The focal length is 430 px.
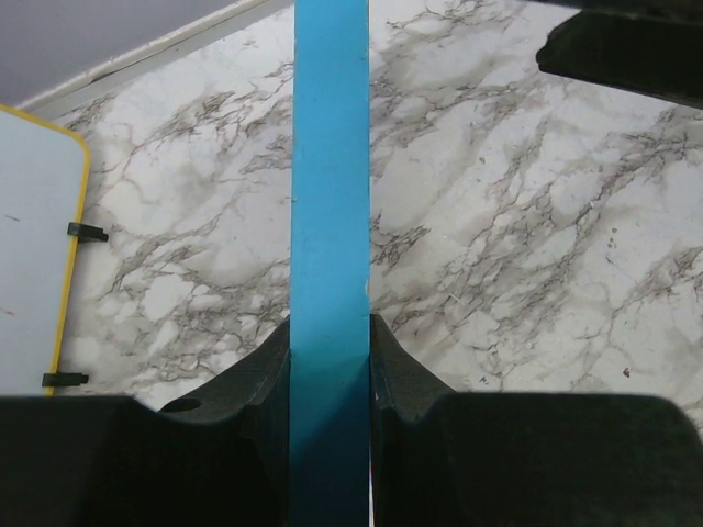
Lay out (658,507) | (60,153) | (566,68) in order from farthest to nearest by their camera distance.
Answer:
(60,153), (566,68), (658,507)

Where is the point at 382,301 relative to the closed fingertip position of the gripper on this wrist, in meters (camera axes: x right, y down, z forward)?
(0.036, 0.016, 0.311)

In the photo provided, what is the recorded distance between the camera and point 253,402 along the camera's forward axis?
75 mm

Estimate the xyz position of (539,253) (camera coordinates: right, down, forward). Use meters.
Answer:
(0.204, -0.017, 0.473)

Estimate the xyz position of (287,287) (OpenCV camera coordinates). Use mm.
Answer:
(-73, 20, 461)

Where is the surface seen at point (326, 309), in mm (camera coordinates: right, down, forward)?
(-7, 10, 106)

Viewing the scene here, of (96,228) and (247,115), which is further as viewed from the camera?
(247,115)

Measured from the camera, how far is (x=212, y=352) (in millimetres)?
448

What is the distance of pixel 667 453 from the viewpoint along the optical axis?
0.03 meters

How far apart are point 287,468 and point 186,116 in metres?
0.48

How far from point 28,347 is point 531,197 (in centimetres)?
53.7

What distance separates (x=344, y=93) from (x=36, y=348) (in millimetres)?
441

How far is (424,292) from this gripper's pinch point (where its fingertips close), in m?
0.32

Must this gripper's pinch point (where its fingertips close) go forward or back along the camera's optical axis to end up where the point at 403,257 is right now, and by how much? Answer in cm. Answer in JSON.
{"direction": "forward", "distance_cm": 32.0}

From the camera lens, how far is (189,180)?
1.578 feet

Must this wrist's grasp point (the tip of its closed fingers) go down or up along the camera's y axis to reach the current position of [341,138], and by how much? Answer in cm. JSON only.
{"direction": "up", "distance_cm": 5.2}

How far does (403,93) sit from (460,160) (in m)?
0.10

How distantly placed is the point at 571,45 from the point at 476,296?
1.161 ft

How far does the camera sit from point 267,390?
84 millimetres

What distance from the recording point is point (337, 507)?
0.330ft

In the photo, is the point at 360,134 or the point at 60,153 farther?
the point at 60,153

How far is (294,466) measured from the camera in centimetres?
10.0

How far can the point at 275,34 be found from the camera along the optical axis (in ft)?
1.69

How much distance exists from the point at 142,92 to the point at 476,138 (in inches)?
15.49

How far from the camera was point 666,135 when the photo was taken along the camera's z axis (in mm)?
502

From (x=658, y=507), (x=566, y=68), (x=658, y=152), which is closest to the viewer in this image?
(x=658, y=507)
